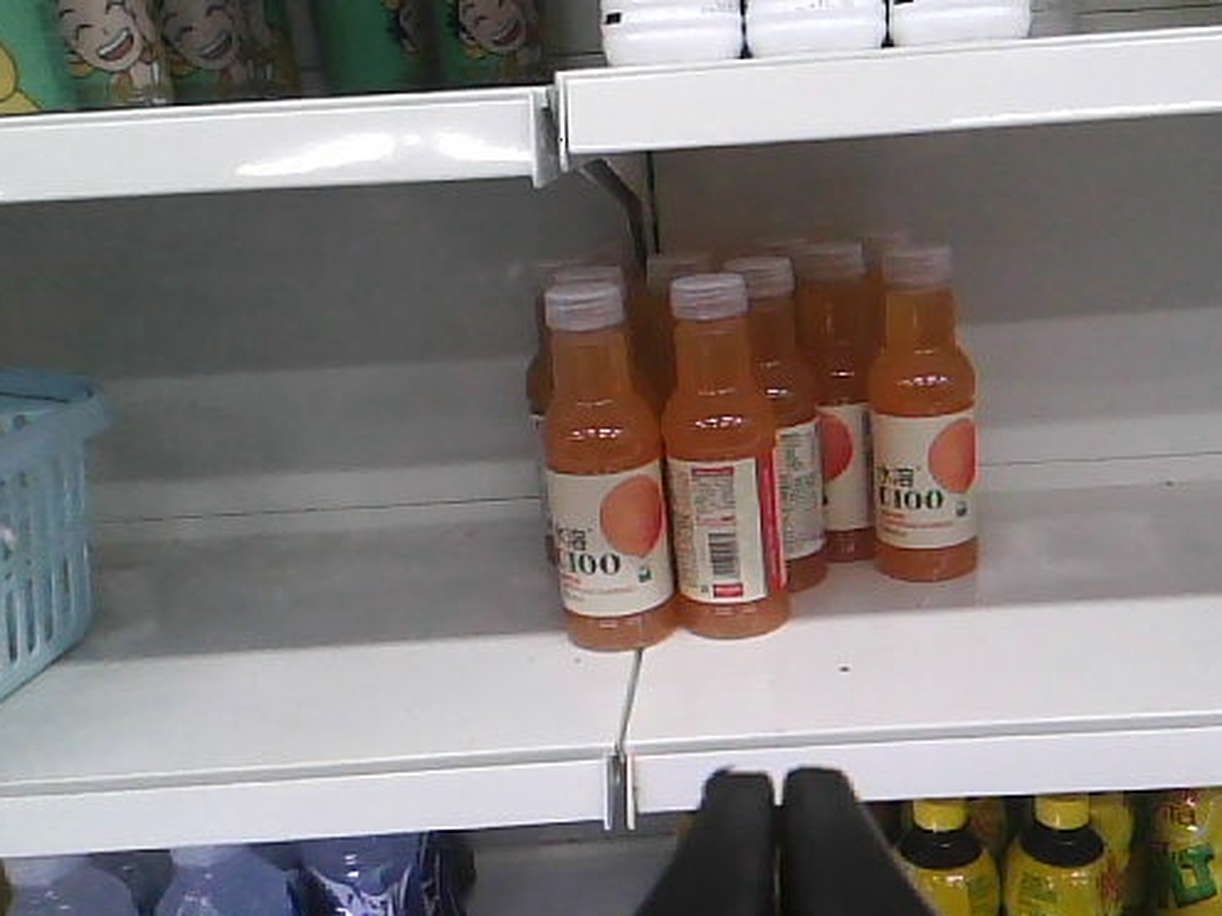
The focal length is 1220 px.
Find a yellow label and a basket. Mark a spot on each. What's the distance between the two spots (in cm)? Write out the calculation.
Yellow label: at (1057, 912), depth: about 68.9 cm
Basket: at (43, 418), depth: about 67.6 cm
Offset across the image: about 62.6 cm
Depth offset = 68.9 - 67.6 = 1.3 cm
Distance = sqrt(offset across the image^2 + depth offset^2) = sqrt(62.6^2 + 1.3^2) = 62.6 cm
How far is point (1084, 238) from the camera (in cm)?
83.4
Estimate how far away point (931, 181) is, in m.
0.823
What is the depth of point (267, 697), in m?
0.657
